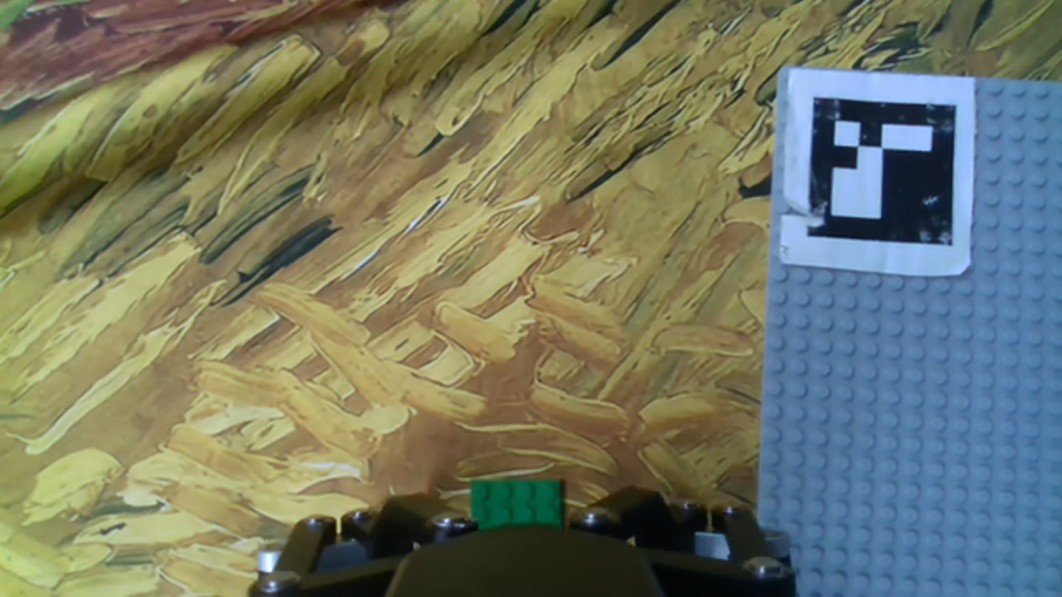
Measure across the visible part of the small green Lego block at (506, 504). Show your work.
Physical size ≈ 3.3 cm
Endpoints: (470, 504), (565, 504)
Size in the image = 565 - 470 = 95 px
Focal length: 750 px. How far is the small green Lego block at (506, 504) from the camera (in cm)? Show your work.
Depth = focal length × physical size / size in the image = 750 × 3.3 / 95 = 26.1 cm
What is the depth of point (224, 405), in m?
0.271
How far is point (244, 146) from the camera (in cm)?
27.6
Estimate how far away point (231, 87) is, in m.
0.254
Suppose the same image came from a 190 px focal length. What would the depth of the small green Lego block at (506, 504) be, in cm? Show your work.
Depth = focal length × physical size / size in the image = 190 × 3.3 / 95 = 6.6 cm
